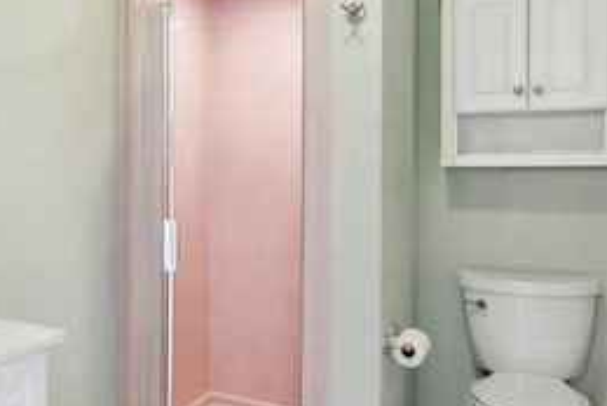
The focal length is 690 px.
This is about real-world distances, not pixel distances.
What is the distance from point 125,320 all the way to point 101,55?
96cm

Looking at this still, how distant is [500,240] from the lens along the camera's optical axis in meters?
2.98

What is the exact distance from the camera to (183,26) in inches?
115

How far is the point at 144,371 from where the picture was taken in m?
2.44

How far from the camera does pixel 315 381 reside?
2.27 meters

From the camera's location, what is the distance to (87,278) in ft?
7.70

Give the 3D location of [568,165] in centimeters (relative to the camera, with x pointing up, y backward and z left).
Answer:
(16, -282, -92)

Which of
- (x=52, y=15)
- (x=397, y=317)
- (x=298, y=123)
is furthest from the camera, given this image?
(x=298, y=123)

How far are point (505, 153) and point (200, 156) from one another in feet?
4.15

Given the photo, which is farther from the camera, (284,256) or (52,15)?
(284,256)

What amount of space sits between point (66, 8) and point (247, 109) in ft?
3.96

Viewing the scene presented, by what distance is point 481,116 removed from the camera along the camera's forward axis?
2.92m

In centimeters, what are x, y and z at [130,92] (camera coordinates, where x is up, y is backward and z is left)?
(39, -240, 62)

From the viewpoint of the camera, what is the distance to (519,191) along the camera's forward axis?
2.94 m

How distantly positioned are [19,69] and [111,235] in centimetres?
77

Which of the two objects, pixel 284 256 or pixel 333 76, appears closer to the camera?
pixel 333 76

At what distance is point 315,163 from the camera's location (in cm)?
222

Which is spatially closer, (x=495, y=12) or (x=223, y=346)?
(x=495, y=12)

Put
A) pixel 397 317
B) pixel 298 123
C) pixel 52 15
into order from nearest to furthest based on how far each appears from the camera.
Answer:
pixel 52 15
pixel 397 317
pixel 298 123

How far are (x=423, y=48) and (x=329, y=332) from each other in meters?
1.31

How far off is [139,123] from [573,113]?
160cm

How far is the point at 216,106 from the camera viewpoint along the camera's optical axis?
10.7 ft

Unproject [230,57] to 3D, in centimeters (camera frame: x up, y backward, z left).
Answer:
(68, -321, 34)
